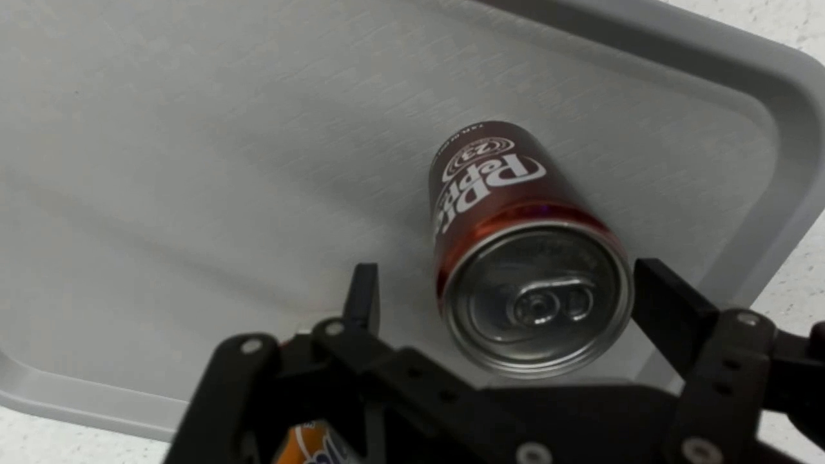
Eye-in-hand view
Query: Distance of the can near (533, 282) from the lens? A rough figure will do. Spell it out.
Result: Thirteen centimetres
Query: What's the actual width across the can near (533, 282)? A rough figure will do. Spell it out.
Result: Five centimetres
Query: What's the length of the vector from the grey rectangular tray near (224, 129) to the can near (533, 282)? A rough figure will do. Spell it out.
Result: Sixteen centimetres
